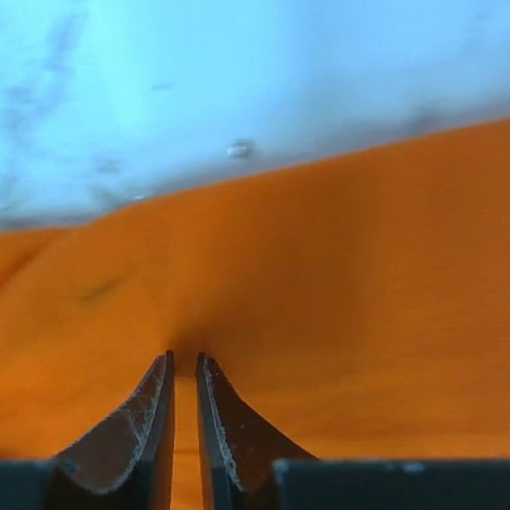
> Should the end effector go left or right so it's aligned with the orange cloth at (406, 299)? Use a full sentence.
To line up with the orange cloth at (406, 299), the gripper must shift right.
